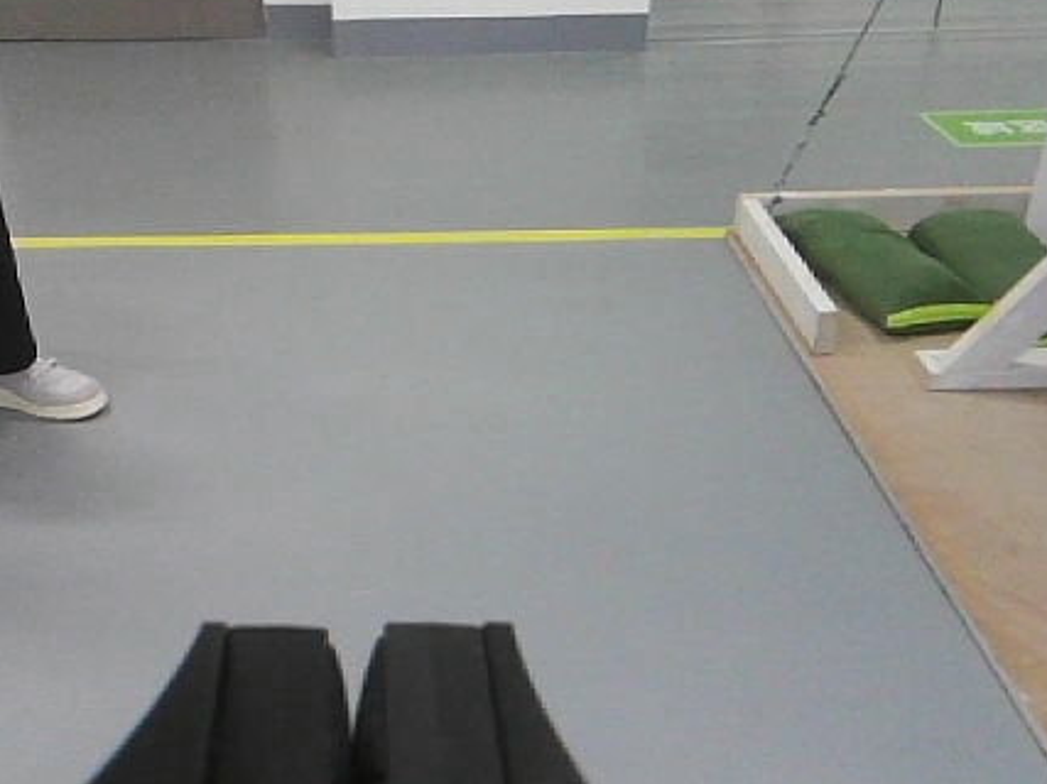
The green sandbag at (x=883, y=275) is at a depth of 207.1cm.
